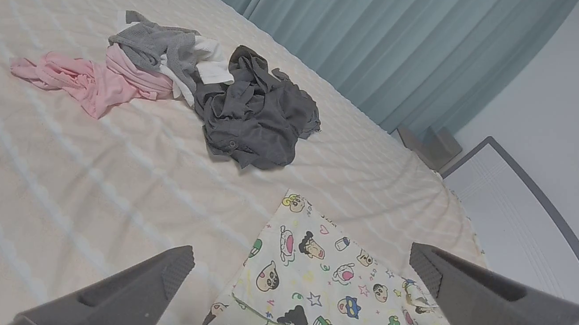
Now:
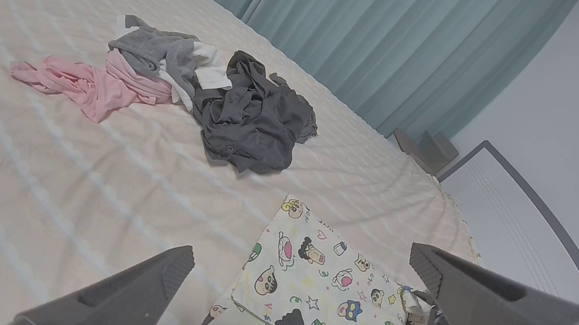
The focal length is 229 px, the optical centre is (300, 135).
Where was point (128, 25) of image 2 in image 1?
[129, 20]
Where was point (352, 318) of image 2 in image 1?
[354, 315]
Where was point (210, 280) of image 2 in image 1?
[212, 276]
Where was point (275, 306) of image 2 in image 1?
[277, 303]
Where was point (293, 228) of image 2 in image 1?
[295, 222]
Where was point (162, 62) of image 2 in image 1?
[163, 57]
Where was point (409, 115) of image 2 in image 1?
[413, 111]
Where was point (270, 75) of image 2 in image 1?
[272, 70]
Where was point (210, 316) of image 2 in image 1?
[212, 314]
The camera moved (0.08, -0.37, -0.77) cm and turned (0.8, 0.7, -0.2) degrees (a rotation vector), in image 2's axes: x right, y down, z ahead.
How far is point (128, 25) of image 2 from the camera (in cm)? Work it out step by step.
Same point in image 1: (129, 20)
Lens distortion: too large to triangulate
Depth ≈ 49.4 cm
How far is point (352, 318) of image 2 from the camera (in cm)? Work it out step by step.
Same point in image 1: (354, 315)
Lens distortion: too large to triangulate
Depth ≈ 34.4 cm
